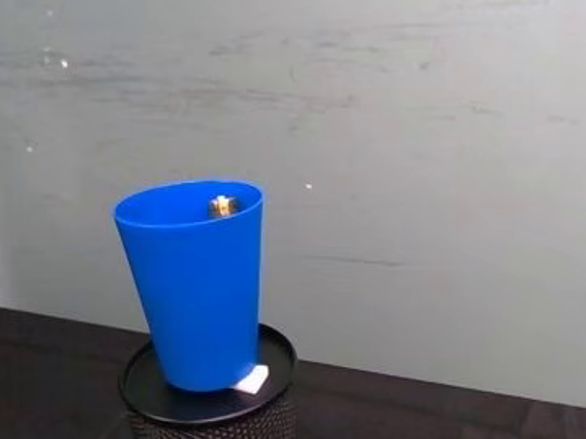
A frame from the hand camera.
- shallower of the blue cup at (193, 279) and the surface at (17, 423): The blue cup at (193, 279).
- shallower of the surface at (261, 423) and the surface at (261, 289): The surface at (261, 423).
- shallower of the surface at (191, 288) and the surface at (503, 49): The surface at (191, 288).
- shallower of the surface at (59, 180) and the surface at (333, 144): The surface at (333, 144).
- point-to-point distance the surface at (191, 288)–the surface at (333, 144): 0.504 m.
